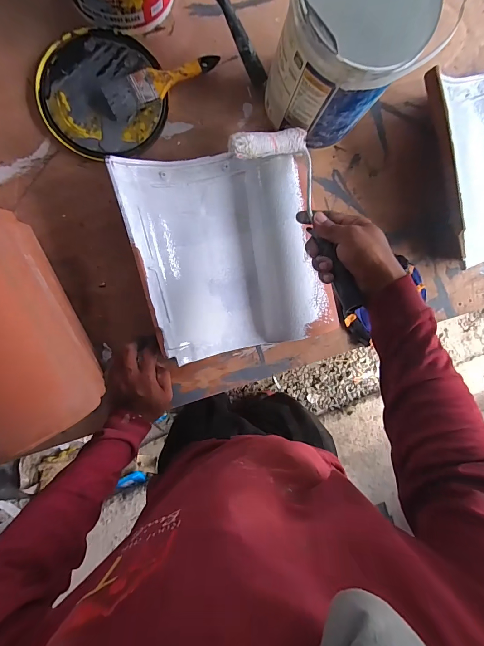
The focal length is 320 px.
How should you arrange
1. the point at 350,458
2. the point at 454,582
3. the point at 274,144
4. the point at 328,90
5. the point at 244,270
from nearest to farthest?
the point at 454,582
the point at 328,90
the point at 274,144
the point at 244,270
the point at 350,458

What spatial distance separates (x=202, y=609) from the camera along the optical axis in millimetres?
165

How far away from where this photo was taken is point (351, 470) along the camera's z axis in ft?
4.358

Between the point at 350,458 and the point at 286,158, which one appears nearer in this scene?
the point at 286,158

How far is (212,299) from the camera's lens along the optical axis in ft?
1.766

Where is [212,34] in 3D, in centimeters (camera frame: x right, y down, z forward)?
(-4.9, -47.4, 52.8)

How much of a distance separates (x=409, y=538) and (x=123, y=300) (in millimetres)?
485

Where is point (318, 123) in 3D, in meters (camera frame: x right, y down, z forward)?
(0.113, -0.295, 0.474)

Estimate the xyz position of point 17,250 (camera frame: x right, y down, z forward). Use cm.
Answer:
(-27.6, -9.0, 39.6)

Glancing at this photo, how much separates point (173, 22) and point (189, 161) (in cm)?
23.1

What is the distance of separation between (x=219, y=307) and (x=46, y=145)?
14.81 inches

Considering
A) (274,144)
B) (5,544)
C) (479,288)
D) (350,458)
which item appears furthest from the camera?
(350,458)

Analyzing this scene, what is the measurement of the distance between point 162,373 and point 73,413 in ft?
0.617

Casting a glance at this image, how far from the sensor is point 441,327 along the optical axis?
146.6cm

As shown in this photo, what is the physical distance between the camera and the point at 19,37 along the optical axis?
0.498 m

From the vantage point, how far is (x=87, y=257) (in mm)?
529

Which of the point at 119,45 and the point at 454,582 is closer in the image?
the point at 454,582

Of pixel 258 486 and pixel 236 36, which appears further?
pixel 236 36

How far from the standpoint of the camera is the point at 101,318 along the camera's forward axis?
20.86 inches

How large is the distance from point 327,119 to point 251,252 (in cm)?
21.7

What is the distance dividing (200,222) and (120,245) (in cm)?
13.9

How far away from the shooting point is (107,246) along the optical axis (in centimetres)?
53.1

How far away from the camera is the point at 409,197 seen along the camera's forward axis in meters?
0.584
